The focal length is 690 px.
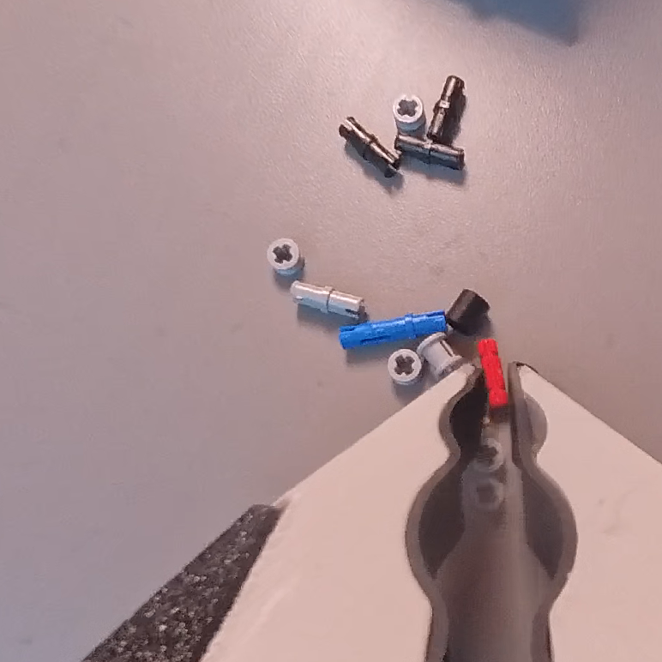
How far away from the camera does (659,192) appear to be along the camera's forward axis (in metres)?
0.155

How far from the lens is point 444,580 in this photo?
140mm

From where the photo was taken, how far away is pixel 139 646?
0.079m

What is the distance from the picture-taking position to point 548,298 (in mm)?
154

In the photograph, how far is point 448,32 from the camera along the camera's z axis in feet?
0.597

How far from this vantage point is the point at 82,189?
192 mm

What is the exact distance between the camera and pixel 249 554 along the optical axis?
0.090 meters

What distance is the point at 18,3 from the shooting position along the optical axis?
0.701 ft

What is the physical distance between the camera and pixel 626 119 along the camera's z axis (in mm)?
163
